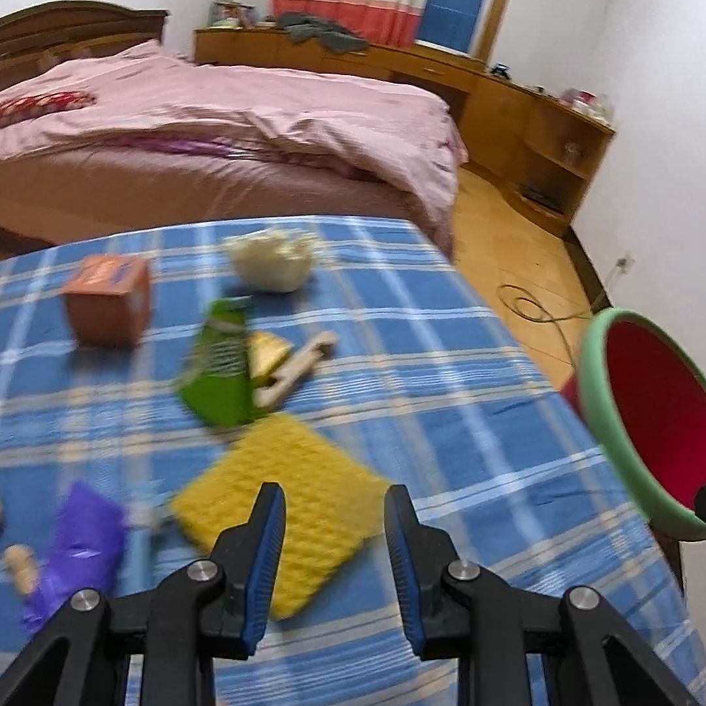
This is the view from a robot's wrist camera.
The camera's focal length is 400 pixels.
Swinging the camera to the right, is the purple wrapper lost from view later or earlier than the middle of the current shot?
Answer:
earlier
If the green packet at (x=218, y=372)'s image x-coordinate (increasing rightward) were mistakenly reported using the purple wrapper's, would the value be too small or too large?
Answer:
too small
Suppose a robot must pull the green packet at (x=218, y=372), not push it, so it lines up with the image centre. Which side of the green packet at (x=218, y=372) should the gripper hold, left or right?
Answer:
right
